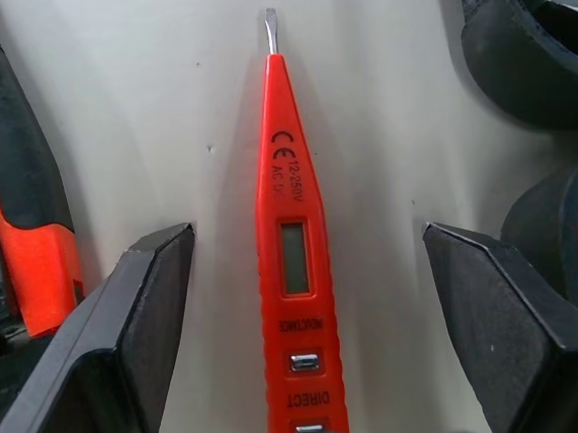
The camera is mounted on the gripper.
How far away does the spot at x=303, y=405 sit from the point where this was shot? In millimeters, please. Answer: Roughly 87 millimeters from the viewpoint.
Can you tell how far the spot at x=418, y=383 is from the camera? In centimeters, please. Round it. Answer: Depth: 10 centimeters.
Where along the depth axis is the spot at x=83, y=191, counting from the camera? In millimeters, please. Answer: Somewhere near 101 millimeters.
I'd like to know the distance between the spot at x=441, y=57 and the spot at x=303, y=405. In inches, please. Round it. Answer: I get 4 inches.
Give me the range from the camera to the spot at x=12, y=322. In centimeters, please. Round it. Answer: About 8 centimeters.
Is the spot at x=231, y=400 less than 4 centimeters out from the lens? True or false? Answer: False.
